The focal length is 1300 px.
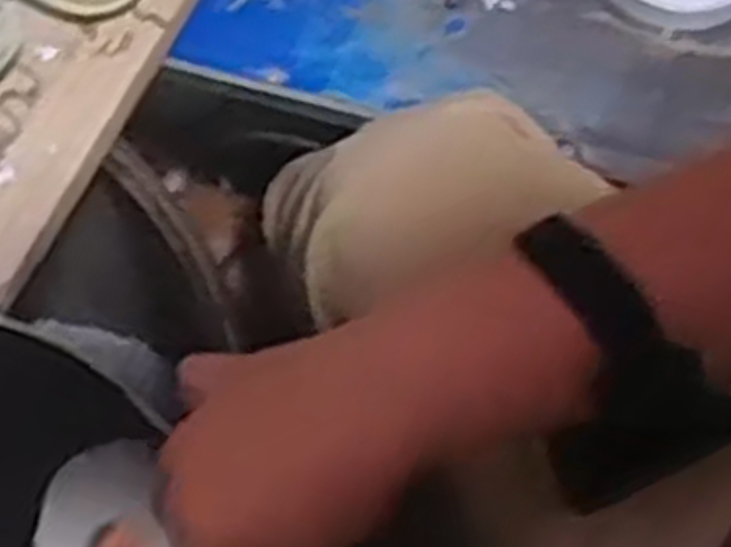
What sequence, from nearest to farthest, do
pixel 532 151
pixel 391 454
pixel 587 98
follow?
pixel 391 454 < pixel 532 151 < pixel 587 98

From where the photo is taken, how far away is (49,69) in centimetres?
68.8

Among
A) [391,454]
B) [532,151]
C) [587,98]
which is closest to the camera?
[391,454]

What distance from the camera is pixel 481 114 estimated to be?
651 millimetres

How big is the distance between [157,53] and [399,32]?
0.467 ft

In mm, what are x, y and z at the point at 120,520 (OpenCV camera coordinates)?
(-106, 107, 573)

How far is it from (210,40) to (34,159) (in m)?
0.132

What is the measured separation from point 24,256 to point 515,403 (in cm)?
31.8

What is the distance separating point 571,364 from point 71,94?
1.195 feet

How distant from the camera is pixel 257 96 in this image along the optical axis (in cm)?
73.7

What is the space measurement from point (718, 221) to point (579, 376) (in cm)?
6.8

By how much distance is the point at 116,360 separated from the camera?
1.044m

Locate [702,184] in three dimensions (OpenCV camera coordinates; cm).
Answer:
(11.0, -2.9, 42.1)

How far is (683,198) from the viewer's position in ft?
1.393

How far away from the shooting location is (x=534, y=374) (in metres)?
0.427

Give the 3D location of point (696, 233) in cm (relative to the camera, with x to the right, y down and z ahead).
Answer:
(10.8, -1.3, 42.4)

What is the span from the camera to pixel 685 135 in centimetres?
72.8

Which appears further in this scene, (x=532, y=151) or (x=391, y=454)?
(x=532, y=151)

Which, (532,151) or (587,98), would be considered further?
(587,98)

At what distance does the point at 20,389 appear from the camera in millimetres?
597

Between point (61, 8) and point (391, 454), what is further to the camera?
point (61, 8)

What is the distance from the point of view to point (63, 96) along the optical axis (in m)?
0.685

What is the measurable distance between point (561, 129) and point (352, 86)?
12.0cm
